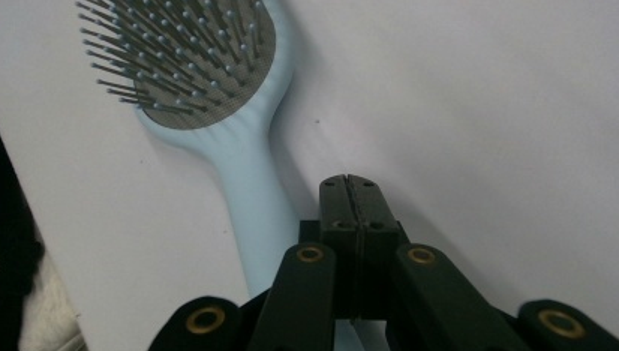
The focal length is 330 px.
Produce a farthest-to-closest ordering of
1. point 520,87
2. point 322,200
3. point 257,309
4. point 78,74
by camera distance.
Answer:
point 78,74 > point 520,87 > point 322,200 > point 257,309

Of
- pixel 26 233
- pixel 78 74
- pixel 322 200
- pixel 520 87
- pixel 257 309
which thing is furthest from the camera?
pixel 26 233

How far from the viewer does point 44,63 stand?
0.556ft

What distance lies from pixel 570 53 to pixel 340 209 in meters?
0.109

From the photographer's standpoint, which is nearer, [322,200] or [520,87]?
[322,200]

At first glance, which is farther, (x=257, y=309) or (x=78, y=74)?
(x=78, y=74)

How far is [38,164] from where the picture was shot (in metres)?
0.152

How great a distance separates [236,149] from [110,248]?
0.070 meters

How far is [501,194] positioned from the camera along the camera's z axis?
10.9cm

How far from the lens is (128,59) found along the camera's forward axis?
0.123 m

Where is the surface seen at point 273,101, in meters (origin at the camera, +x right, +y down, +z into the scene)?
(-0.011, -0.022, 0.098)

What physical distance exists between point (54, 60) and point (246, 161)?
134 millimetres

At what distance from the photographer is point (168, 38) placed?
10.0cm

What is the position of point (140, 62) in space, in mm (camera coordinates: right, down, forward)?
(-63, -42, 121)

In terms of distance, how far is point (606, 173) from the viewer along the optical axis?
0.104 meters

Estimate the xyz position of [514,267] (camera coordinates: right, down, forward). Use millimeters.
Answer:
(65, 29, 102)

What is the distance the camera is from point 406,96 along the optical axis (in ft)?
0.416

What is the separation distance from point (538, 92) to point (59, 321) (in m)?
0.276

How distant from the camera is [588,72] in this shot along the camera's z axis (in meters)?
0.115

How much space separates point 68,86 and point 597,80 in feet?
0.746

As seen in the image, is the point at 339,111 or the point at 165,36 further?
the point at 339,111

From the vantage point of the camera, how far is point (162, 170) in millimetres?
139
